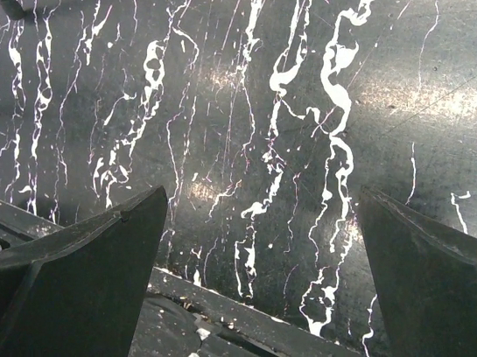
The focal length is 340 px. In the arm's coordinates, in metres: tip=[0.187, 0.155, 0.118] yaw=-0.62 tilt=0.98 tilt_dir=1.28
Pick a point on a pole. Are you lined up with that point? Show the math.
Pole: pixel (12, 7)
Spot straight below the gripper: (326, 184)
Error right in the image ≈ -0.350 m
Error up in the image ≈ 0.189 m
Image right, in the arm's axes = (cos(yaw), sin(yaw)) = (cos(-0.62), sin(-0.62)) = (0.814, -0.581)
Image up, in the arm's axes = (-sin(yaw), cos(yaw)) = (0.581, 0.814)
Move = error right · image right + error up · image up = -0.350 · (0.814, -0.581) + 0.189 · (0.581, 0.814) = (-0.175, 0.357) m
Goal = tip + move = (0.187, 0.155) + (-0.175, 0.357) = (0.012, 0.512) m
Length of the move = √((-0.175)² + 0.357²) = 0.398 m
Lined up (within 0.02 m)? 0.398 ≥ 0.02, so no
